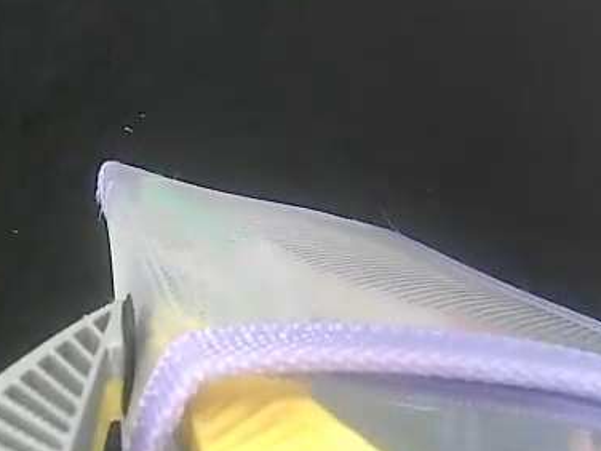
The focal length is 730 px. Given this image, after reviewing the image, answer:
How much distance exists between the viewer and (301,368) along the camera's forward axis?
0.115 m

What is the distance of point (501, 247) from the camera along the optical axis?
34.7cm

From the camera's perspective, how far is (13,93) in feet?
0.899

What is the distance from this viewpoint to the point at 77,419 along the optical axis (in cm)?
10.4

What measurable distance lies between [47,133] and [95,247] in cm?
4.9

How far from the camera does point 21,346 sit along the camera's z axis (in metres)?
0.268

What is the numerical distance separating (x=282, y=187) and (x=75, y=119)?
0.298ft

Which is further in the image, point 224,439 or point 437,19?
point 437,19

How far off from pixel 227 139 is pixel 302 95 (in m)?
0.040

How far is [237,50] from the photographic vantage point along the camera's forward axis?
0.308 m

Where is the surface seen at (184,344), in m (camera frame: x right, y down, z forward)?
(-0.018, 0.019, 0.112)

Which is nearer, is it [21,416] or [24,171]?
[21,416]

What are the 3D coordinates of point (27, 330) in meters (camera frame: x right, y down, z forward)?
(-0.104, 0.040, 0.270)

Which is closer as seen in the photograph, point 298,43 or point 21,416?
point 21,416

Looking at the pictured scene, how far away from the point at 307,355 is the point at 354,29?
0.240 m

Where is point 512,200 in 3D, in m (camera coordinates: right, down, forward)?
(0.097, -0.012, 0.350)

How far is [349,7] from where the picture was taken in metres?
0.328

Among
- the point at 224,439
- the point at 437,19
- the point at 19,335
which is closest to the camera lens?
the point at 224,439

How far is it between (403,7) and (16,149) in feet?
0.604

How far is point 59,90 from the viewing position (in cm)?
28.0

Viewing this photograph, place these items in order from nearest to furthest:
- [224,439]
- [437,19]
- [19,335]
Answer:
1. [224,439]
2. [19,335]
3. [437,19]

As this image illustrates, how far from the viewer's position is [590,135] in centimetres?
36.8
